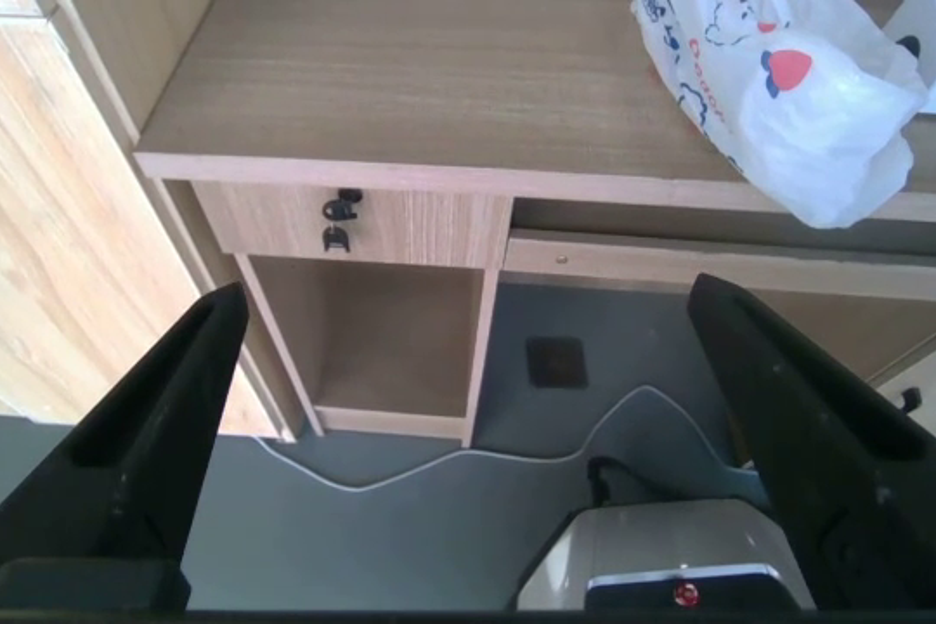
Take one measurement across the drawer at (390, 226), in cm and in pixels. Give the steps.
True size ≈ 29.4 cm
Edge pixels: (208, 216), (506, 233)
Size in pixels = √((506 - 208)² + (233 - 216)²) = 298 px
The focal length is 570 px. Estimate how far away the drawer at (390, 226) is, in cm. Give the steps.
Depth = focal length × true size / size in pixels = 570 × 29.4 / 298 = 56.2 cm
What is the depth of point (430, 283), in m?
1.154
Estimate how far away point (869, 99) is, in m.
0.350
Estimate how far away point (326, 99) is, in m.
0.506
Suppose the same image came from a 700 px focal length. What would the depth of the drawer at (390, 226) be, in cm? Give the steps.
Depth = focal length × true size / size in pixels = 700 × 29.4 / 298 = 69.1 cm
